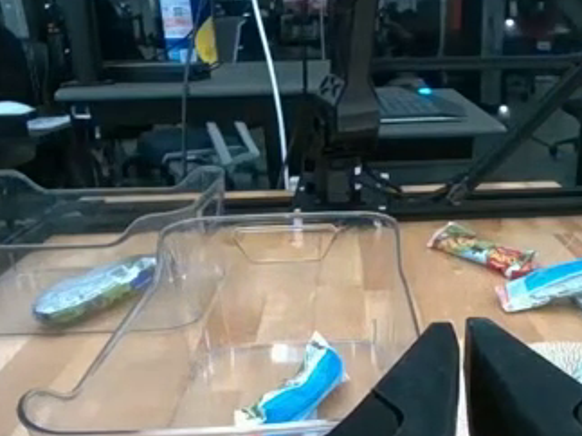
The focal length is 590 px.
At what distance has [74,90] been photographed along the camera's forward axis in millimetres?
1137

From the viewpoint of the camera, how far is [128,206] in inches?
30.06

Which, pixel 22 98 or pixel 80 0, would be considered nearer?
pixel 80 0

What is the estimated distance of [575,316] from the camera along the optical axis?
473mm

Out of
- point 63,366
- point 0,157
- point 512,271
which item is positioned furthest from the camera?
point 0,157

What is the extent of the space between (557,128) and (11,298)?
689 mm

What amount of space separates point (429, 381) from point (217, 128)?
3.970ft

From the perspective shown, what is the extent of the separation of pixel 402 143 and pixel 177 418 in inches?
30.07

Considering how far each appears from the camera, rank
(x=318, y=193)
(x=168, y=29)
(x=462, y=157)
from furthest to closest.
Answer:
1. (x=168, y=29)
2. (x=462, y=157)
3. (x=318, y=193)

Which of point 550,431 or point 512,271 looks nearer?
point 550,431

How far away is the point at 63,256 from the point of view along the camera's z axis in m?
0.537

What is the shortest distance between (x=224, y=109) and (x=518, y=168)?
548 millimetres

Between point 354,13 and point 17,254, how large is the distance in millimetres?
403

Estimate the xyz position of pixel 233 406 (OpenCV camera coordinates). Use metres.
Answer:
(-0.038, 0.129, 0.404)

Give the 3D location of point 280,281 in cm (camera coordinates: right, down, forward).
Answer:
(-0.8, 6.3, 57.6)

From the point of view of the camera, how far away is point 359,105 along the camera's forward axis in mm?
686

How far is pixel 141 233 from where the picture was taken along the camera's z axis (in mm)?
553

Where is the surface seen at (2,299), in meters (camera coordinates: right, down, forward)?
(-0.238, 0.070, 0.536)

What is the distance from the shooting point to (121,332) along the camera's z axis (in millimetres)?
341

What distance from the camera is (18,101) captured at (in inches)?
104.27

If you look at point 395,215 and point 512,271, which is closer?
point 512,271

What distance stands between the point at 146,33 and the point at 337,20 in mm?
883

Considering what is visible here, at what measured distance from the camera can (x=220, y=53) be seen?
1.450 metres
